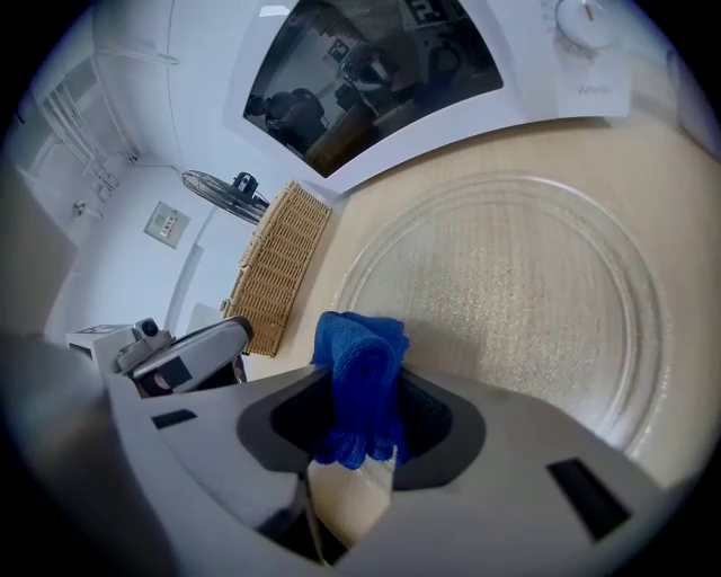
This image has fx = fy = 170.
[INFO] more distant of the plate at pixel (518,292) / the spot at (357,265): The spot at (357,265).
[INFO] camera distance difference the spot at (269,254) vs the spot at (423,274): 121 mm.
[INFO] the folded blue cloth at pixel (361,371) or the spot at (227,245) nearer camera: The folded blue cloth at pixel (361,371).
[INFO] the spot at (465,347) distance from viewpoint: 88 mm.
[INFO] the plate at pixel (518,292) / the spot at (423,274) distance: 67 mm.
